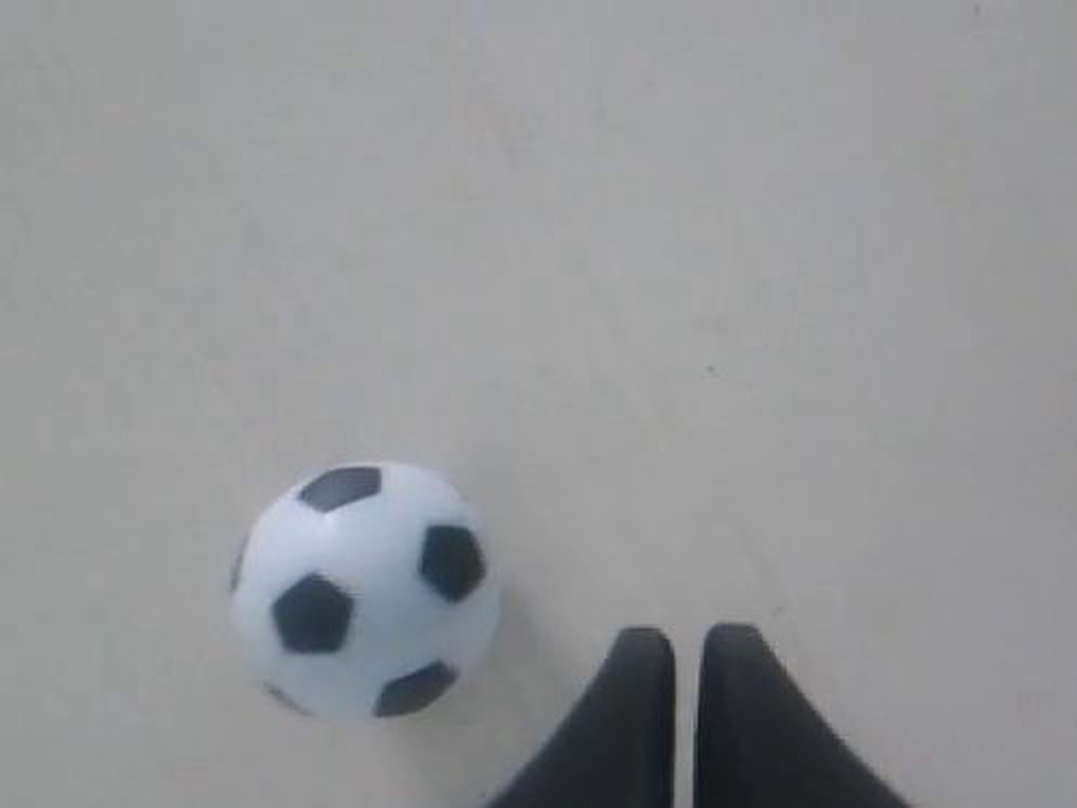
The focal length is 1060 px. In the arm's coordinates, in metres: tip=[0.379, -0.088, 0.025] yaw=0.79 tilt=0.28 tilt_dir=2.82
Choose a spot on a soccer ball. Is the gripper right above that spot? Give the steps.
Soccer ball: at (362, 575)
Where the gripper would land: (735, 656)
Gap right in the picture ≈ -0.042 m
Gap up in the picture ≈ 0.019 m
Picture right, in the arm's axes = (cos(yaw), sin(yaw)) = (cos(0.79), sin(0.79)) = (0.704, 0.710)
Picture up, in the arm's axes = (-sin(yaw), cos(yaw)) = (-0.710, 0.704)
Move = gap right · picture right + gap up · picture up = -0.042 · (0.704, 0.710) + 0.019 · (-0.710, 0.704) = (-0.043, -0.016) m
Target = tip + move = (0.379, -0.088) + (-0.043, -0.016) = (0.336, -0.104) m
Distance to move = √((-0.043)² + (-0.016)²) = 0.046 m
Lined up (within 0.02 m)? 0.046 ≥ 0.02, so no
